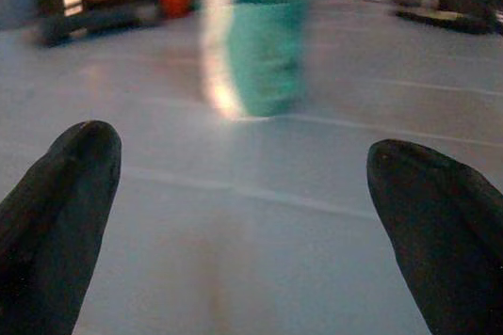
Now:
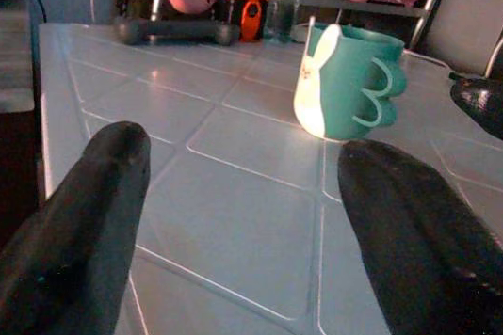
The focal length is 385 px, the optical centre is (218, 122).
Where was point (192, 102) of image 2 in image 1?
[106, 104]
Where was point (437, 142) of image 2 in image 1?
[368, 96]
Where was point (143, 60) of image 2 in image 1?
[60, 63]
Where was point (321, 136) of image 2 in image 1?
[239, 118]
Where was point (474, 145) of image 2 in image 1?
[406, 90]
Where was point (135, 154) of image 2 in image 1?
on the gripper
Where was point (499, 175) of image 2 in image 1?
[429, 121]
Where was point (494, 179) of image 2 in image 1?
[424, 126]
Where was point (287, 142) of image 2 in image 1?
[206, 132]
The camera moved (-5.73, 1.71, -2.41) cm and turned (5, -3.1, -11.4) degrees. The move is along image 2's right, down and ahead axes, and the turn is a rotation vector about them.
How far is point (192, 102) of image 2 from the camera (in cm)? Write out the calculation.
In image 1: (106, 104)
Lens distortion: small
With the camera's turn undone = (106, 104) rotated by (-5, 3.1, 11.4) degrees = (131, 118)
Parallax in x = 131 - 192 = -61 px
Pixels from centre = 131 - 218 = -87 px
Depth = (focal length * move right - pixels from centre * move ahead) / parallax = (385 * (-5.73) - (-87) * (-2.41)) / (-61) = (-2206.05 - 209.67) / (-61) = -2415.72 / (-61) = 39.6 cm
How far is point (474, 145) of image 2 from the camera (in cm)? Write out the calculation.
In image 1: (406, 90)
Lens distortion: small
With the camera's turn undone = (406, 90) rotated by (-5, 3.1, 11.4) degrees = (432, 164)
Parallax in x = 432 - 474 = -42 px
Pixels from centre = 432 - 218 = 214 px
Depth = (focal length * move right - pixels from centre * move ahead) / parallax = (385 * (-5.73) - 214 * (-2.41)) / (-42) = (-2206.05 - (-515.74)) / (-42) = -1690.31 / (-42) = 40.2 cm
